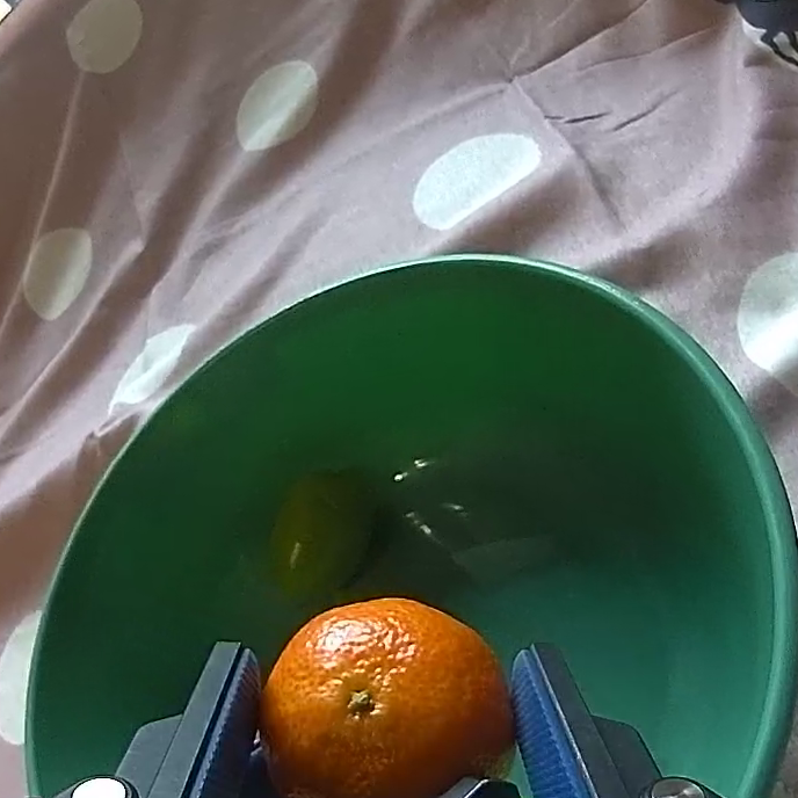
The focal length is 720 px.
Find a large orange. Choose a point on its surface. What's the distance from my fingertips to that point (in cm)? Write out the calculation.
Where the fingertips would meet: at (392, 675), depth ≈ 12.9 cm
Large orange: at (385, 699), depth ≈ 10.8 cm
Ahead = object depth − fingertip depth = 10.8 − 12.9 = -2.1 cm
Right of the fingertips ≈ -0.1 cm
Down from the fingertips ≈ -0.2 cm
Total distance = √(ahead² + right² + down²) = √((-2.1)² + (-0.1)² + (-0.2)²) = 2.1 cm
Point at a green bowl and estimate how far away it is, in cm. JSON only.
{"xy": [572, 480], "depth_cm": 20.9}
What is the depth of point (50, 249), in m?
0.475
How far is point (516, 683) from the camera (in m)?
0.117
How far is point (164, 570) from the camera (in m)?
0.232
